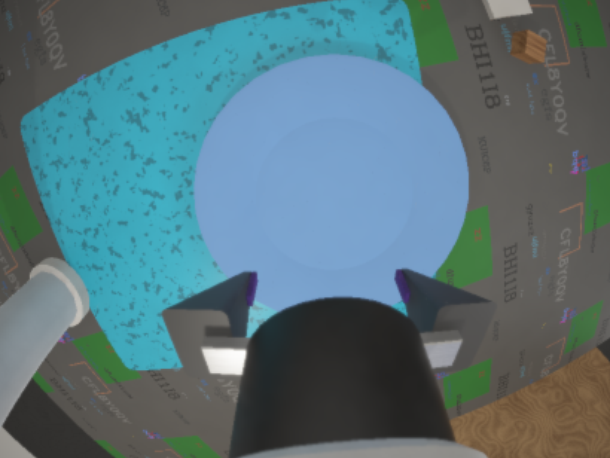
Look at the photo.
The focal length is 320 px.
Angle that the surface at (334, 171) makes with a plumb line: 90°
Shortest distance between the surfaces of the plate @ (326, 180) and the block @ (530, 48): 106 millimeters
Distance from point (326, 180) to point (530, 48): 237 millimeters
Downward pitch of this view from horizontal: 69°
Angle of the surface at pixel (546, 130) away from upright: 90°
